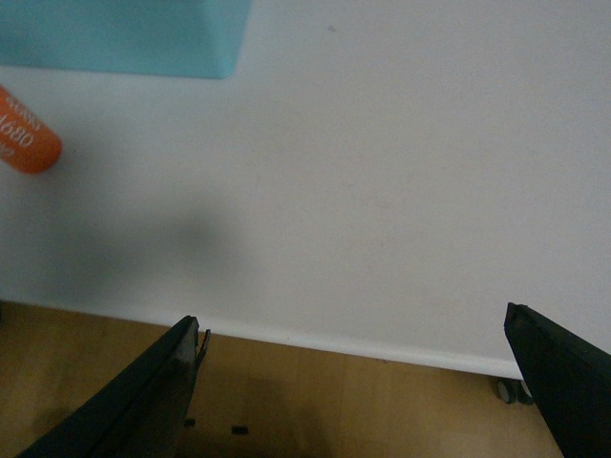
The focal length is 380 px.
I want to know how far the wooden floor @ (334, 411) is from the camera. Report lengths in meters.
0.963 meters
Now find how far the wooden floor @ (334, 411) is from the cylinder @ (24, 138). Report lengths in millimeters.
899 millimeters
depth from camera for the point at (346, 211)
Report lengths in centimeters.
31.6 centimeters
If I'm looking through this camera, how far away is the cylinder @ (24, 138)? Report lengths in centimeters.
29.9 centimeters
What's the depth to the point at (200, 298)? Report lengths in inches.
11.5 inches
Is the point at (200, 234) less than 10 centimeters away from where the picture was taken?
no
